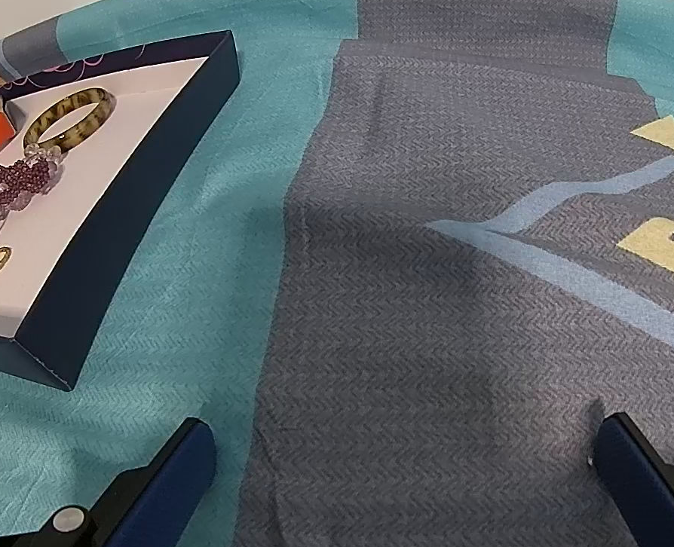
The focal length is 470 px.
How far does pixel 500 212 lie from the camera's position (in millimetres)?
149

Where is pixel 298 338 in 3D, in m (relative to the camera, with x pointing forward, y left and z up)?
(0.132, 0.011, -0.019)

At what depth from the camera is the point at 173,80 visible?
0.24 metres

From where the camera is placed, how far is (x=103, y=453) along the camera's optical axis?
115mm

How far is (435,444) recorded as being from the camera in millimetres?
107

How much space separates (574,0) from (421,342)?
0.25 meters

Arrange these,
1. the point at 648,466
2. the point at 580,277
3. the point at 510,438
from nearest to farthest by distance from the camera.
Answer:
1. the point at 648,466
2. the point at 510,438
3. the point at 580,277

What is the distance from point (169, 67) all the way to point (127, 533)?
23.8 cm

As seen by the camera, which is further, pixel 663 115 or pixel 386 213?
pixel 663 115

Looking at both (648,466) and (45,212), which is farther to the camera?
(45,212)

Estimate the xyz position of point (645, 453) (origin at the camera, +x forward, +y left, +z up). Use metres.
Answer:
(0.075, -0.063, -0.037)

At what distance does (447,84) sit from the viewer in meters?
0.20

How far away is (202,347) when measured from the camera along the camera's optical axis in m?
0.13

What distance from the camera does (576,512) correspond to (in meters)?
0.09

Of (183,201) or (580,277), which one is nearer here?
(580,277)

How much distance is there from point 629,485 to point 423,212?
0.11 m

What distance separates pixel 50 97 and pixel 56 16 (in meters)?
0.13

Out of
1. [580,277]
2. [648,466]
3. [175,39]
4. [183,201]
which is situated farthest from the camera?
[175,39]

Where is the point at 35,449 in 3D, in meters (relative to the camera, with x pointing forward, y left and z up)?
(0.118, 0.099, -0.053)

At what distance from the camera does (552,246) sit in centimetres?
13.6

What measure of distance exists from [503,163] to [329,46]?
0.413ft

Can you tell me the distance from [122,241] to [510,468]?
0.475ft

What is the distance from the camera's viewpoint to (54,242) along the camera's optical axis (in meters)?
0.17
